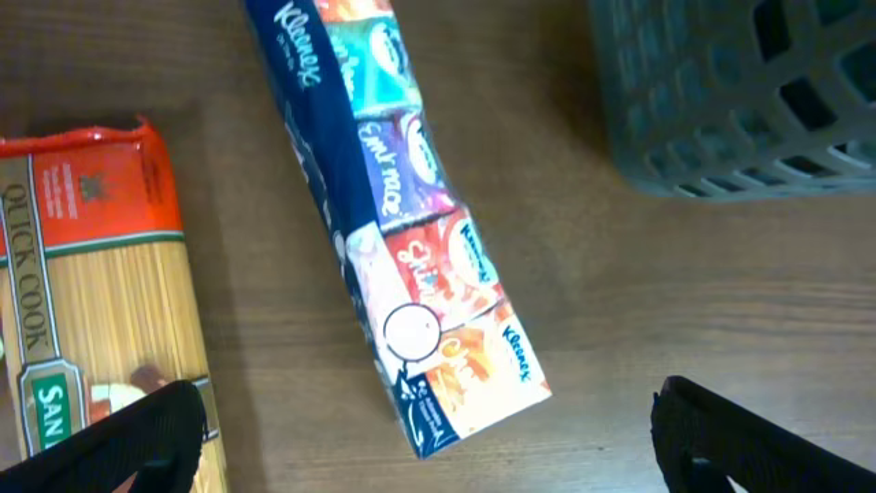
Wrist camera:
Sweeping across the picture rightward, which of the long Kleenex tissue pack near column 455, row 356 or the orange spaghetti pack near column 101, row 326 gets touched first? the orange spaghetti pack
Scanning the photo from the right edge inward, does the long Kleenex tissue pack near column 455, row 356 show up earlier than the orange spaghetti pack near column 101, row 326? yes
